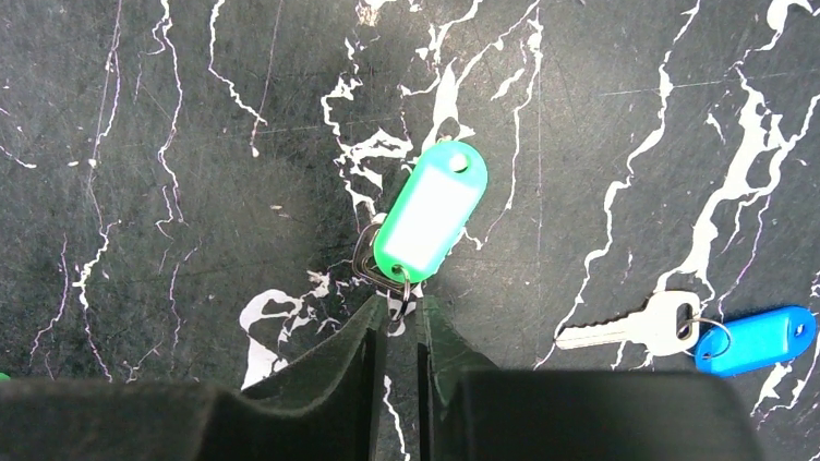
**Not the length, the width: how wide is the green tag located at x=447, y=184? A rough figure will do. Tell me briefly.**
Something like 1 in.

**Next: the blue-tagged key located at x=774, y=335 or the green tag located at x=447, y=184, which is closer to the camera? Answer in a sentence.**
The green tag is nearer the lens.

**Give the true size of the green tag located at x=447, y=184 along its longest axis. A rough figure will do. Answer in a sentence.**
I'd say 2 in.

